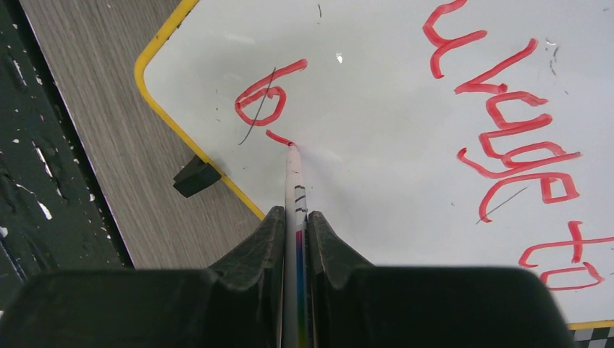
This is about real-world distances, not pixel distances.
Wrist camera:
1. Distance between the spot at pixel column 402, row 127 and the spot at pixel column 161, row 52 please
0.136 m
2. Who's closer to the camera, the spot at pixel column 460, row 106 or the spot at pixel column 161, row 52?
the spot at pixel column 460, row 106
3. How far is the spot at pixel column 601, row 168 from where the picture was taken?
0.139 m
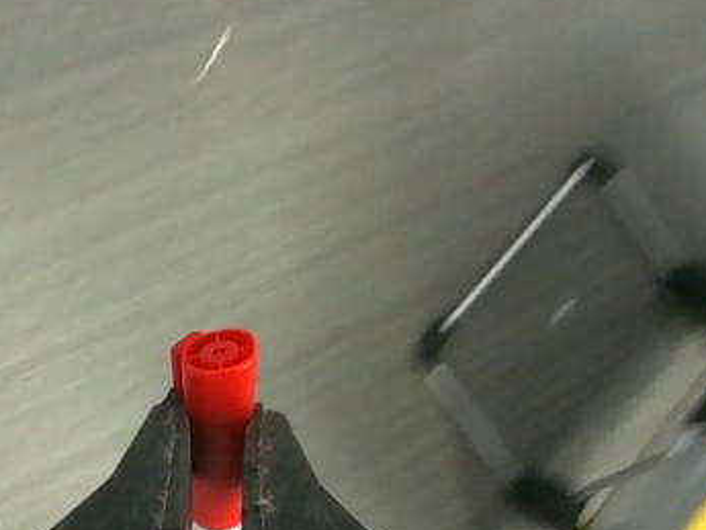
4. Distance between the spot at pixel column 334, row 29 and the spot at pixel column 70, row 271 please
0.164 m
5. Who's closer to the camera, the spot at pixel column 555, row 27 or the spot at pixel column 260, row 252?
the spot at pixel column 260, row 252
6. How far is the spot at pixel column 39, row 281 from where the picture was taken?
0.347 m
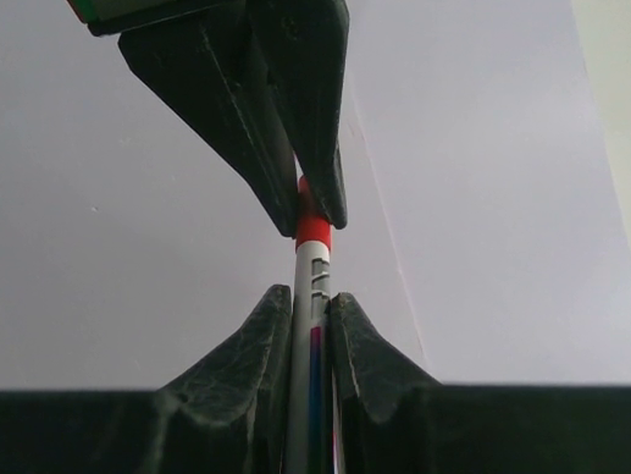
7. Distance between the spot at pixel column 175, row 221 and the spot at pixel column 250, row 303 please
0.141 m
8. Who's closer to the camera, the spot at pixel column 6, row 175 or the spot at pixel column 248, row 351?
the spot at pixel column 248, row 351
9. How far is the spot at pixel column 422, row 297 from where the picture was taken?
0.719 m
